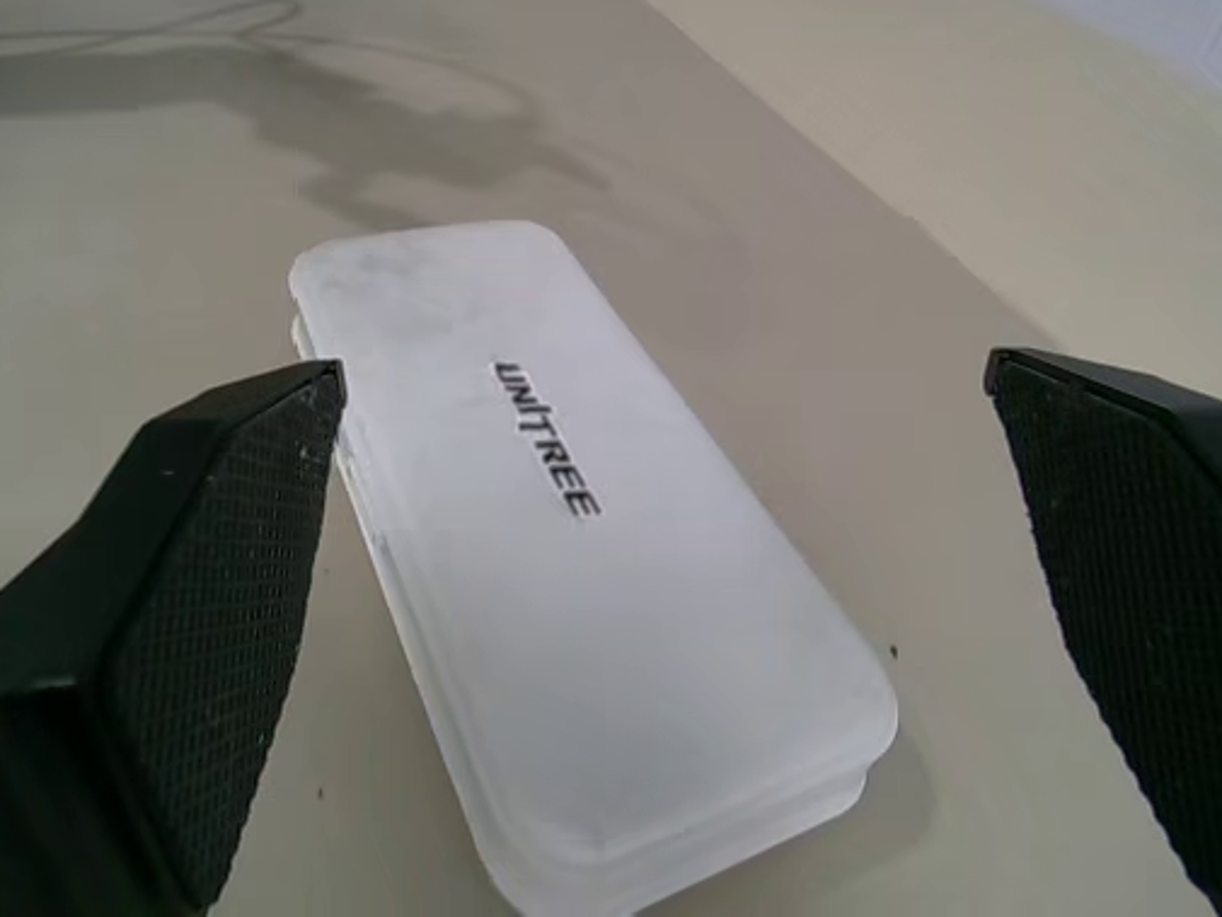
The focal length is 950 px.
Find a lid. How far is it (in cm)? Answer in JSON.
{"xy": [649, 693], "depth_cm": 17.7}
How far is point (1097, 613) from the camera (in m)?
0.08
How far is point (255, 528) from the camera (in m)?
0.08
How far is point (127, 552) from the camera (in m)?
0.06
